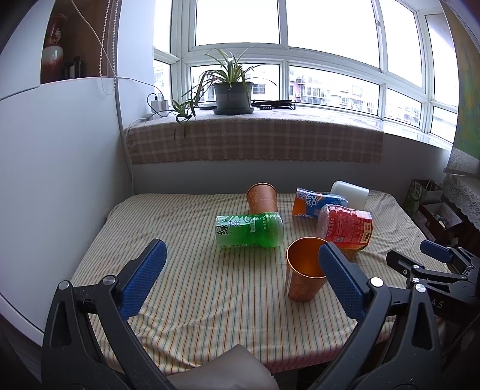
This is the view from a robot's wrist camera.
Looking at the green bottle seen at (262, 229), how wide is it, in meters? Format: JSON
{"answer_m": 0.055}
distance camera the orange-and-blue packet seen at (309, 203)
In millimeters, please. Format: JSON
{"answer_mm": 376}
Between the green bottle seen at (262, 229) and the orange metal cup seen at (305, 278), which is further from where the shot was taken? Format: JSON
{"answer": "green bottle"}
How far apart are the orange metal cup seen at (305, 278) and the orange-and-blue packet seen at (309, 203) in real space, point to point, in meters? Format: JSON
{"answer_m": 0.213}
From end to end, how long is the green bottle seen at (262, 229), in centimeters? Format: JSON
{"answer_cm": 11.6}
